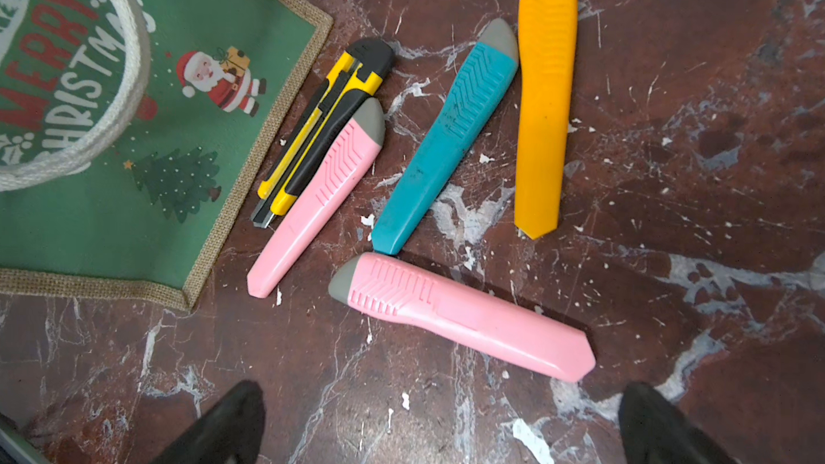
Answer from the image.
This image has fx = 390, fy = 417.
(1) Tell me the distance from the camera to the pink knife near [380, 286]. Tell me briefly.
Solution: Looks like 23.4 centimeters.
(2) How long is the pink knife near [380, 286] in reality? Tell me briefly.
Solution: Probably 15.4 centimeters.
